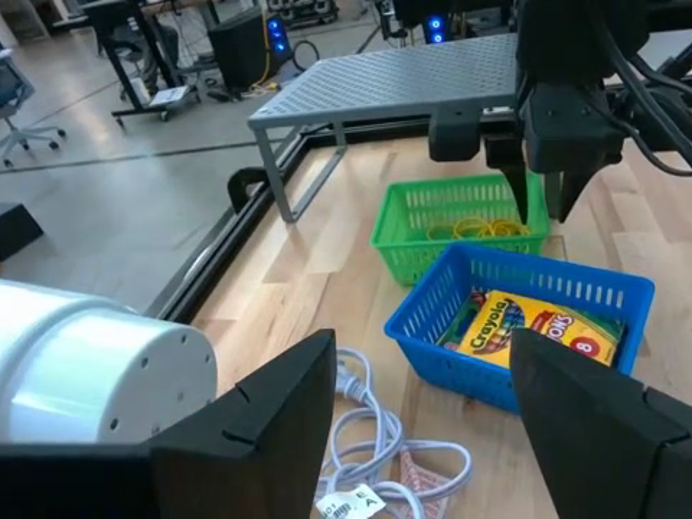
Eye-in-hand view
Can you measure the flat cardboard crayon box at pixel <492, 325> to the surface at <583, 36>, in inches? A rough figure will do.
About 8 in apart.

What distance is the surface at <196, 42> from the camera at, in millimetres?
Roughly 5038 mm from the viewpoint.

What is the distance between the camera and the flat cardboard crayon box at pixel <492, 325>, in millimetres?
Close to 330 mm.

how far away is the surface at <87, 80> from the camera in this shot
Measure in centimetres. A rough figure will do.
The surface at <87, 80> sits about 545 cm away.

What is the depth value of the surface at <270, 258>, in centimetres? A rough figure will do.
Maybe 54 cm.

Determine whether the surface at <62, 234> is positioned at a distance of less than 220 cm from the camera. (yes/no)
No

